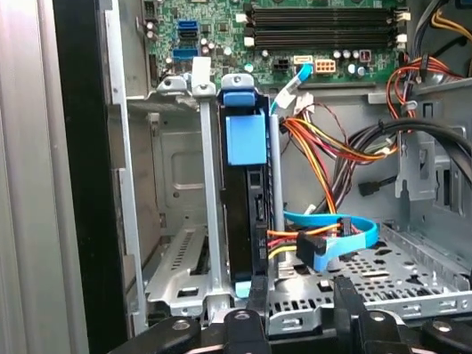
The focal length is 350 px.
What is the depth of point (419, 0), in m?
0.346
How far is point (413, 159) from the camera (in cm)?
30.6
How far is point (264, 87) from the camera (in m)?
0.330
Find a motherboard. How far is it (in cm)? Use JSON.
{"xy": [264, 5], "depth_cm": 32.0}
